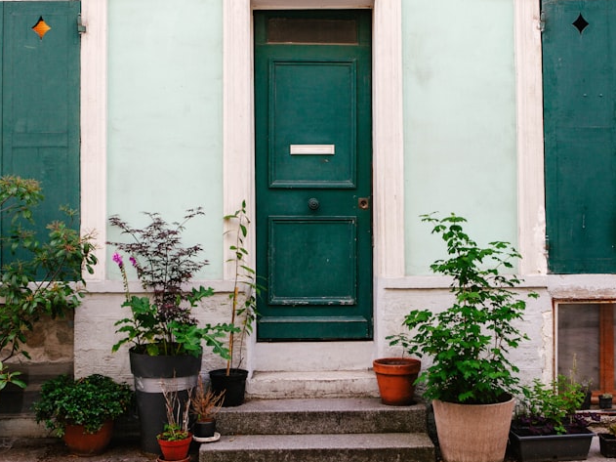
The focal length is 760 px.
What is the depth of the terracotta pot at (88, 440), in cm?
494.5
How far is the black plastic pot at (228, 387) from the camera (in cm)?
513.3
